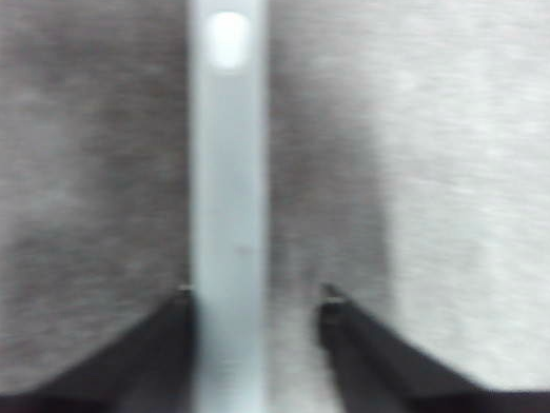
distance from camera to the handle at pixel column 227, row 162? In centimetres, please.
about 12.3 centimetres

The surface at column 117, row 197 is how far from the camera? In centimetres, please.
about 12.9 centimetres

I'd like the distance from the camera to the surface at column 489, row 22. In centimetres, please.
about 17.0 centimetres

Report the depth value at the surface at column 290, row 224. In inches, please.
about 5.6 inches

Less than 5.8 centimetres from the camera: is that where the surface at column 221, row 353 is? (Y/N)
N

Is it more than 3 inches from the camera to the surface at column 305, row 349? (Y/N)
Y

